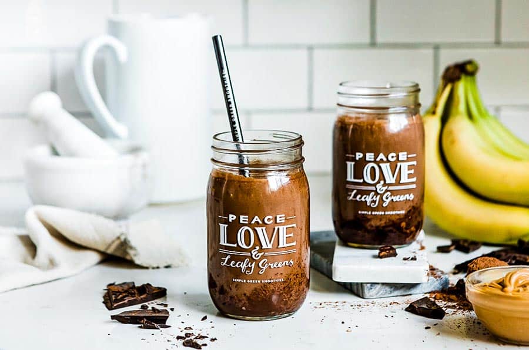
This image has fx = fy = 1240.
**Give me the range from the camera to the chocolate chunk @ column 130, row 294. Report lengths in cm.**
99.3 cm

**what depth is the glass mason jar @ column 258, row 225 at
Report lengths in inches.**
36.4 in

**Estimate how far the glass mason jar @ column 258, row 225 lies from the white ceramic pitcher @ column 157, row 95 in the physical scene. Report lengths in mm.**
390 mm

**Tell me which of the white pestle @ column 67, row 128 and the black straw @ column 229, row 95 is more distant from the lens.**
the white pestle

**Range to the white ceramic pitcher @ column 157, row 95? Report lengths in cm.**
128.1 cm

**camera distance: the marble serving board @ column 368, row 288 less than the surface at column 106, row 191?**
yes

